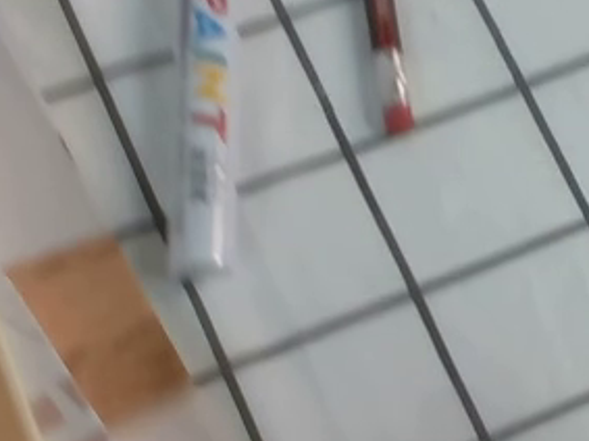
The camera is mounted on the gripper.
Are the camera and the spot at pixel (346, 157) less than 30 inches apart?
yep
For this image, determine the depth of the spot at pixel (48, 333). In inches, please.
11.0
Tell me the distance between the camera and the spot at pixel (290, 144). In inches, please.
11.9
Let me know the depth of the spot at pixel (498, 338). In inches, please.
11.4
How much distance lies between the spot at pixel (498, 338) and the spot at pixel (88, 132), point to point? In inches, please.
4.2
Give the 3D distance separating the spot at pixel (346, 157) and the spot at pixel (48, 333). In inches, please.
3.1
